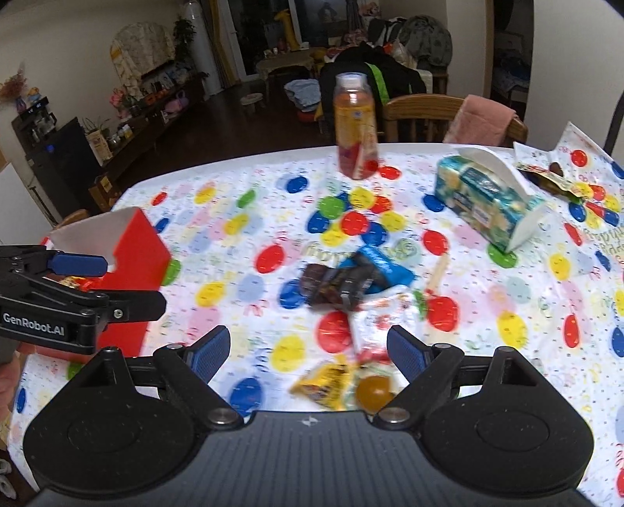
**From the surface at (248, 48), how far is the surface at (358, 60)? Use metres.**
3.32 m or so.

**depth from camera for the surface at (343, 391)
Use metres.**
It's 0.27 m away.

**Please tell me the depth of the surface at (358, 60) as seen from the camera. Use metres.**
1.63 m or so.

